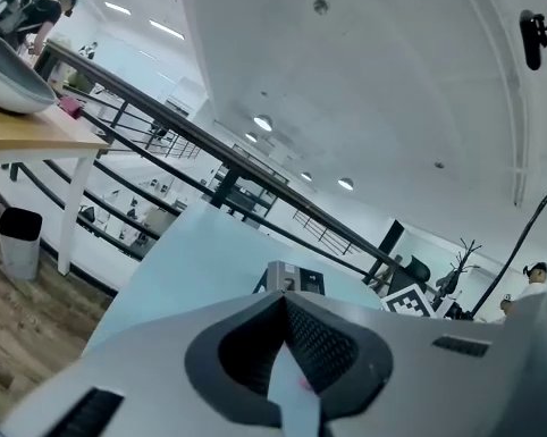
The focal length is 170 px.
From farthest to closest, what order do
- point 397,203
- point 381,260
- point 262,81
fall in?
point 397,203
point 262,81
point 381,260

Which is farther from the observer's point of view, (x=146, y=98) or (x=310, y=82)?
(x=310, y=82)

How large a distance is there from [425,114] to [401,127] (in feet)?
1.74

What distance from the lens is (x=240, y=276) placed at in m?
0.41

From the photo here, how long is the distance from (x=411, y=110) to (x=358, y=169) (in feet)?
7.62

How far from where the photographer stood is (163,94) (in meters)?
3.69

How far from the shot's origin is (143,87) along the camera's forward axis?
317.5 cm

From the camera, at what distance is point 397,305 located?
212mm

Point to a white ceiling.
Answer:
[378,49]

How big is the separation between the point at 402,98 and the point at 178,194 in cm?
723.1

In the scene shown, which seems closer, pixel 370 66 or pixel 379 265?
pixel 379 265

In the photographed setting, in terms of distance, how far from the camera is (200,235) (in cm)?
46.5

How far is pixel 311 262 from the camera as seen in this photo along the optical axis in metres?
0.88

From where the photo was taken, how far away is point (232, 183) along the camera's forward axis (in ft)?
2.78

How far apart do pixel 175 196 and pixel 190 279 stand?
6.99 m

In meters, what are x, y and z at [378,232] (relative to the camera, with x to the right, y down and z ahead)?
(3.377, 0.492, 4.978)

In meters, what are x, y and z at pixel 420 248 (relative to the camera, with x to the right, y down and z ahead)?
(4.703, 1.059, 4.428)

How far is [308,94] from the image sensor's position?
3.12m
